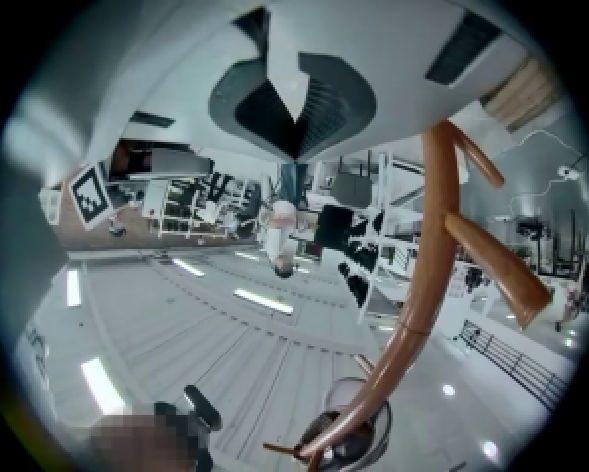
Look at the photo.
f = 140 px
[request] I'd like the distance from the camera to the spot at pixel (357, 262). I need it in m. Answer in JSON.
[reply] {"result_m": 1.94}
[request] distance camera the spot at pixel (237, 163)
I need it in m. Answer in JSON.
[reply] {"result_m": 2.56}
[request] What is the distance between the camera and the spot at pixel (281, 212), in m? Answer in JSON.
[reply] {"result_m": 1.47}
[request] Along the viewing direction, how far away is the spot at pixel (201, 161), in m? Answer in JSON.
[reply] {"result_m": 0.14}
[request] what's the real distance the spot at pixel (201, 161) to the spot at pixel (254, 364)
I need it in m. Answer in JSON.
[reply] {"result_m": 2.21}
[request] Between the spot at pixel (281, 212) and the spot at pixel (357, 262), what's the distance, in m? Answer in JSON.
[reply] {"result_m": 1.34}
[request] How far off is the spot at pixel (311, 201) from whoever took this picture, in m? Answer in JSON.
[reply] {"result_m": 1.58}
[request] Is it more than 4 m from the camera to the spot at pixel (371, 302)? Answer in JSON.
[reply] {"result": false}
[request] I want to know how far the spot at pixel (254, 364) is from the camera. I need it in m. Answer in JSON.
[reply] {"result_m": 1.40}
